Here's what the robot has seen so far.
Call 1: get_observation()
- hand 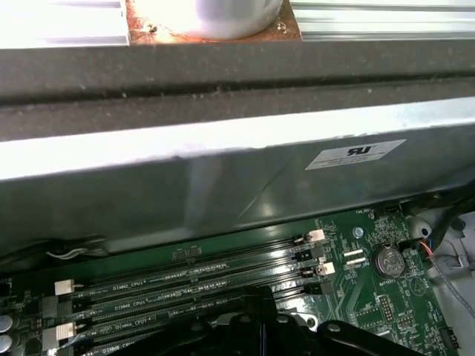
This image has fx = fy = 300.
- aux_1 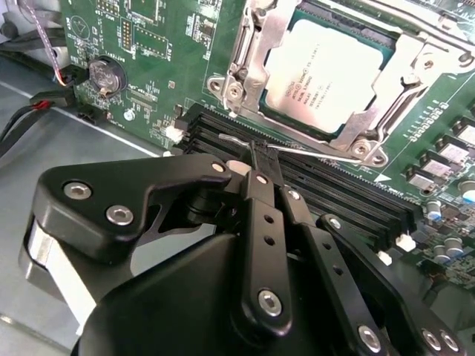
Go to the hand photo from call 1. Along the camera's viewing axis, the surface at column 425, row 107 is 53 mm out.
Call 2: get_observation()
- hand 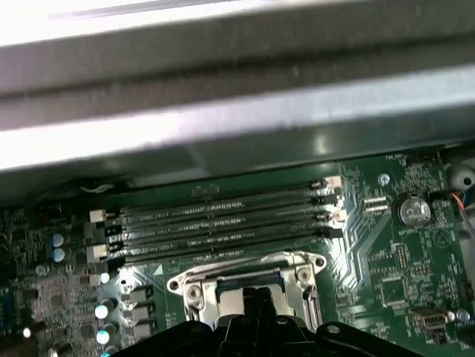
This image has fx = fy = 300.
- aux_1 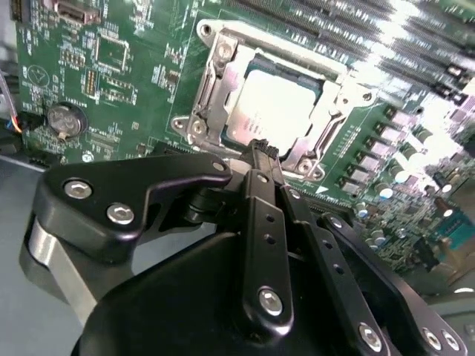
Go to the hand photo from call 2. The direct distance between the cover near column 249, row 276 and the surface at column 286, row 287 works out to 24 mm.
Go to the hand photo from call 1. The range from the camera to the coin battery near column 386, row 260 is 198 mm.
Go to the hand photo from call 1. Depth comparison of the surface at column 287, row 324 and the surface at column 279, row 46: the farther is the surface at column 287, row 324.
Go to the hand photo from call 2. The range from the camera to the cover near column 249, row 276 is 183 mm.
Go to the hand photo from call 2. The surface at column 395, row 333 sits 188 mm from the camera.
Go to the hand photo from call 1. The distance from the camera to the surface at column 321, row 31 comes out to 297 mm.
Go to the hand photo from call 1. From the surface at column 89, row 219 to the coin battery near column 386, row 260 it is 184 mm.
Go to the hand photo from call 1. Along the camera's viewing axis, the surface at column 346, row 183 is 135 mm out.
